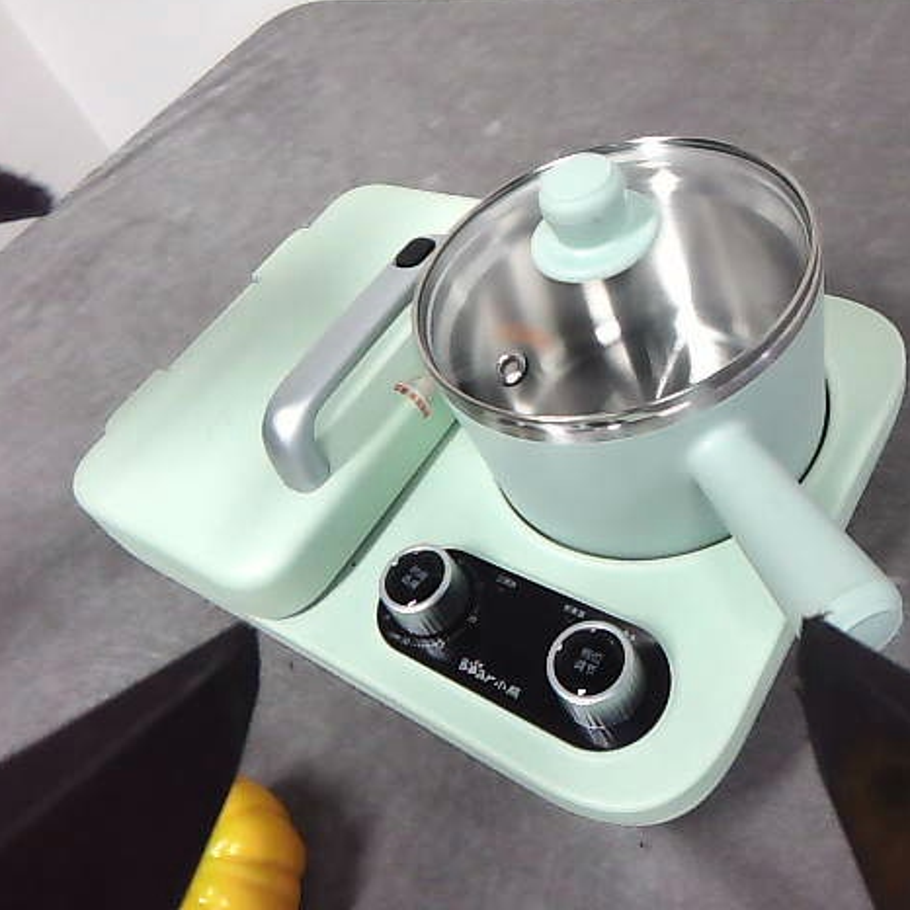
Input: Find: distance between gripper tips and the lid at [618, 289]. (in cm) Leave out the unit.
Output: 21.1
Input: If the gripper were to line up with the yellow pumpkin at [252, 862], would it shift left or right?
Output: left
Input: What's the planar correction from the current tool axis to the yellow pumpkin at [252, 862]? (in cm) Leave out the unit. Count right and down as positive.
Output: -10.5, 20.0
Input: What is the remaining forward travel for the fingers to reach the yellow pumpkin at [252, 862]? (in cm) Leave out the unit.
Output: 15.2
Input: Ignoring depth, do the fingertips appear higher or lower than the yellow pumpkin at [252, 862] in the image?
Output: higher
